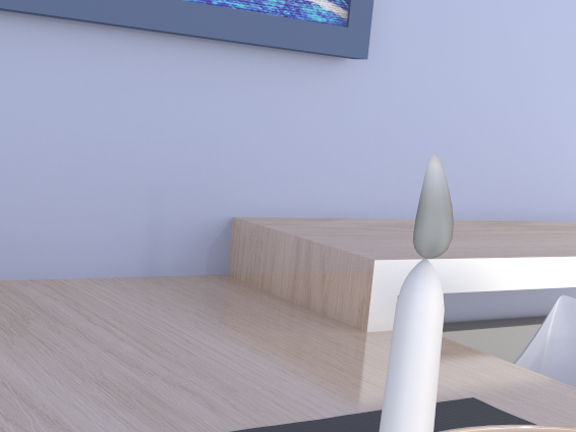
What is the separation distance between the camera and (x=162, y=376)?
117cm

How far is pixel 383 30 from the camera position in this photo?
6.62ft

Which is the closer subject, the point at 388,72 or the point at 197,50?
the point at 197,50

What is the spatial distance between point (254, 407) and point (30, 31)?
2.79 feet

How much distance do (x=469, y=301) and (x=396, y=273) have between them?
834 mm

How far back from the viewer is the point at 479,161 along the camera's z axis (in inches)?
88.7

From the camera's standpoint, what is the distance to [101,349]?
126cm

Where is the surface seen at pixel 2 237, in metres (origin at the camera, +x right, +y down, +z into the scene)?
(-0.51, 0.04, 1.61)

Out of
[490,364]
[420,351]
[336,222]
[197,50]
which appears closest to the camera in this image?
[420,351]

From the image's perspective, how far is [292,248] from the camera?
1.69 metres

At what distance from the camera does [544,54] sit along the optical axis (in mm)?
2325

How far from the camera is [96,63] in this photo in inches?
65.1

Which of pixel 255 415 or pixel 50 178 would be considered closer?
pixel 255 415

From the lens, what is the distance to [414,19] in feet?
6.77

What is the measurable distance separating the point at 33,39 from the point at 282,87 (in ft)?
1.77

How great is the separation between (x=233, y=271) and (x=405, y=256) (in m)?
0.43

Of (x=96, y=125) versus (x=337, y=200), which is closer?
(x=96, y=125)

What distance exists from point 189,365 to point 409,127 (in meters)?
1.05

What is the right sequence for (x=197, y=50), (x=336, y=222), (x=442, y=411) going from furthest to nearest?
(x=336, y=222)
(x=197, y=50)
(x=442, y=411)

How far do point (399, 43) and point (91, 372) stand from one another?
1189 mm

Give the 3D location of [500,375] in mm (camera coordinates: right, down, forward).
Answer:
(310, 232, 1334)

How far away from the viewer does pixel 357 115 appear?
2.01 meters

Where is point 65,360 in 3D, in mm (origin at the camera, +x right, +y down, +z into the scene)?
(-293, 190, 1192)
